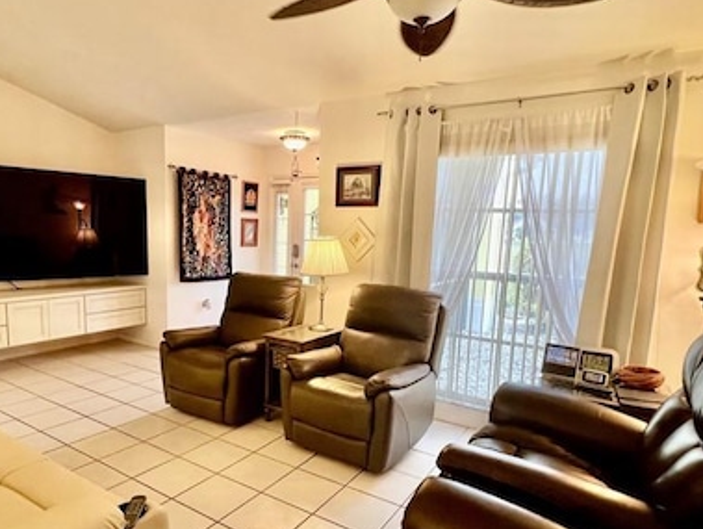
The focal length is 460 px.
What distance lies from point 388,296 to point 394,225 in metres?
0.65

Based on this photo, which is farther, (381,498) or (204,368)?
(204,368)

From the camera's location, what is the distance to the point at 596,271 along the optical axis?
2920 millimetres

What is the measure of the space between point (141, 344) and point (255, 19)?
12.4ft

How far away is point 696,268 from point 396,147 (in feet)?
6.43

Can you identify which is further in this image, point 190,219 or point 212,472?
point 190,219

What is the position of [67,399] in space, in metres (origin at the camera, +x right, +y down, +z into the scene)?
(-2.27, 1.08, 3.37)

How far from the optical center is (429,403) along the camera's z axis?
292cm

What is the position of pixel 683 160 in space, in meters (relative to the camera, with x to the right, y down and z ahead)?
(1.83, -0.56, 2.87)

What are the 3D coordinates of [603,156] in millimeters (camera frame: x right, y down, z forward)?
(1443, -606, 2952)

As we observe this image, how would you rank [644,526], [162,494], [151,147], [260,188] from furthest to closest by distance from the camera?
[260,188] → [151,147] → [162,494] → [644,526]

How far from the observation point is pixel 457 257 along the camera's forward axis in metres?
3.37

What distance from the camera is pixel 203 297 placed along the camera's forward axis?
5.35 metres

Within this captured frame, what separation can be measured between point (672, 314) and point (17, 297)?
495cm

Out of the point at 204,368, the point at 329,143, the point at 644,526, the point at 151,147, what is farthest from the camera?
the point at 151,147

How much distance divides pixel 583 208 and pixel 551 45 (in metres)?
0.95

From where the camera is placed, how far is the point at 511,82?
3.19m

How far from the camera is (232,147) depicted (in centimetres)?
576

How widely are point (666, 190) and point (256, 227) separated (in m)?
4.64

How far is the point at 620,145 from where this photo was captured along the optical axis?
2866mm

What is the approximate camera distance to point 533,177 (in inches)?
124

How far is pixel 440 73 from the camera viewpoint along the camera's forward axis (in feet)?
10.7
